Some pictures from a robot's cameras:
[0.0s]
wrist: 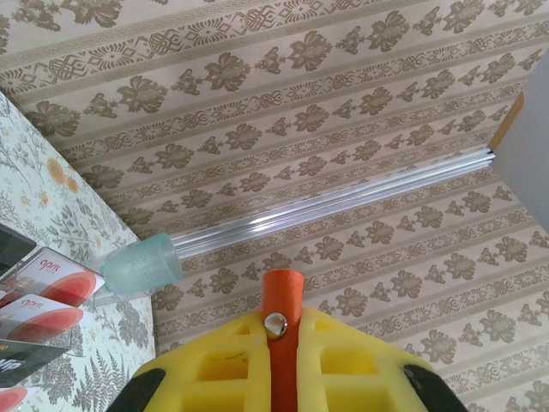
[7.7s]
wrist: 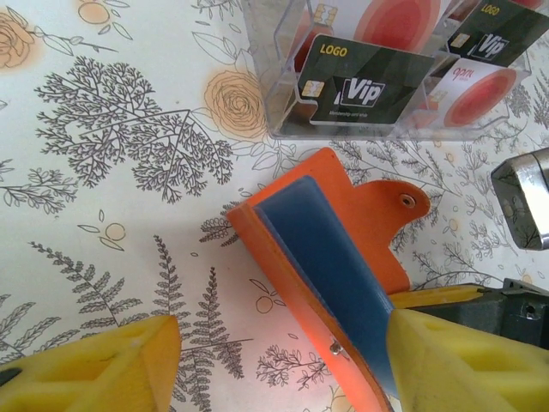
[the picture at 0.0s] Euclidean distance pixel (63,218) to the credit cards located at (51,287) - 10.1 in
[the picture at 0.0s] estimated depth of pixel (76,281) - 11.3 in
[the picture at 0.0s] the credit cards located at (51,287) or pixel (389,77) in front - the credit cards located at (51,287)
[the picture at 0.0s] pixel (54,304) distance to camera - 10.4 in
